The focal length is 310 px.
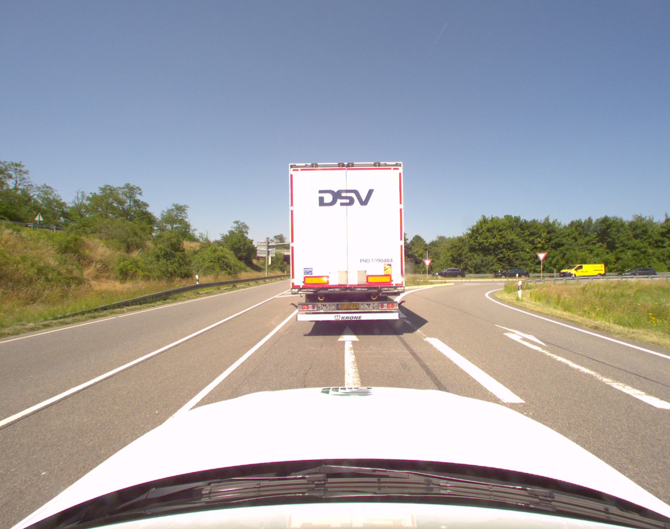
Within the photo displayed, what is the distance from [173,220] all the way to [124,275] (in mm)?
61524

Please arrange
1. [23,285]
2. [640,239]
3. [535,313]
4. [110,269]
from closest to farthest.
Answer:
[535,313] < [23,285] < [110,269] < [640,239]

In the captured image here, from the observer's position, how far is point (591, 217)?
5230cm

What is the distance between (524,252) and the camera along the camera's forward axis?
49.8m

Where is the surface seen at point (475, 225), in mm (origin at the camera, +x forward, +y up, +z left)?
(53815, 6648, -24364)

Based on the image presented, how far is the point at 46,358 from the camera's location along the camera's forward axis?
19.0 feet

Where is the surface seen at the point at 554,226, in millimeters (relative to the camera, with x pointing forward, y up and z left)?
(50494, 6087, -35890)

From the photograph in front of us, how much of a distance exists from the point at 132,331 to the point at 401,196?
306 inches

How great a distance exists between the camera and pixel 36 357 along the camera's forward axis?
592 cm

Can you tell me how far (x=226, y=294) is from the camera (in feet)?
70.2

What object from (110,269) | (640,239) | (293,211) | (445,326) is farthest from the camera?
(640,239)

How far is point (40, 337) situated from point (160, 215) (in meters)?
77.6

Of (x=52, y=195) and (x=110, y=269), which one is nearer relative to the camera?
(x=110, y=269)

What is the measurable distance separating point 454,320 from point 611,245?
214 ft

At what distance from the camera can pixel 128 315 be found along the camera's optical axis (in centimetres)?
1153

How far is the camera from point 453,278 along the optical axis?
3802 centimetres

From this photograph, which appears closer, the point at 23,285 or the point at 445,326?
the point at 445,326

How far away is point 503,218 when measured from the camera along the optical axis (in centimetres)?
5487

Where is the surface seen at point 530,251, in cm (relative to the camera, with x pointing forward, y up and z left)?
(5055, 212, -3198)

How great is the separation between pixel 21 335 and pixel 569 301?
19.0 metres

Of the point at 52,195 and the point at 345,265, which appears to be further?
the point at 52,195

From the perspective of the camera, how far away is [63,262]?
16.9m

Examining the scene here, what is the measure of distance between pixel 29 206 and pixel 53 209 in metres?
7.12
